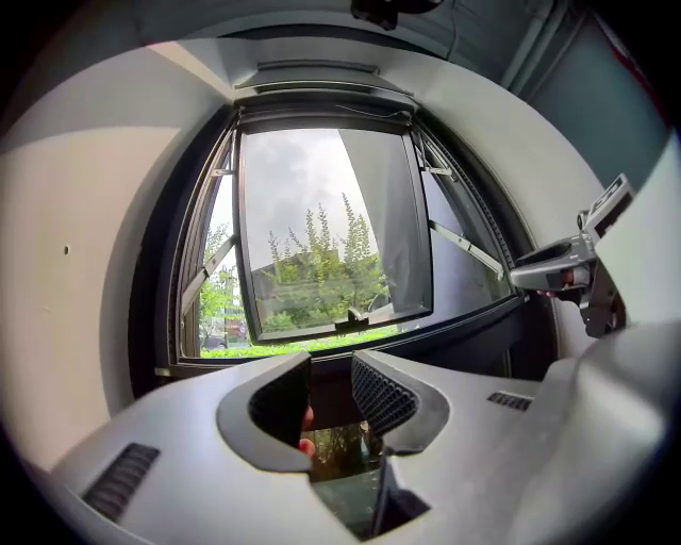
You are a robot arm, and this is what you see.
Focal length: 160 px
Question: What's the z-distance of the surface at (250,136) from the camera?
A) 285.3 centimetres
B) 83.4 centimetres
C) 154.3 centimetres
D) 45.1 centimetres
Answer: D

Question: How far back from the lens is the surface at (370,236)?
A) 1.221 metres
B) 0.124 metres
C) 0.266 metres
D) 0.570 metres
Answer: D

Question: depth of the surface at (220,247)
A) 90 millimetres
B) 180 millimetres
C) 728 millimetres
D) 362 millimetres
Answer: D

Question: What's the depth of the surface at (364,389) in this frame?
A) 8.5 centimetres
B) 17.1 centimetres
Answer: A

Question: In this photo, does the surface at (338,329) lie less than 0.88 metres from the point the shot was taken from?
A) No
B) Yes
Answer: B

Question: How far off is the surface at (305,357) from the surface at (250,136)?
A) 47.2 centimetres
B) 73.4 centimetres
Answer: B

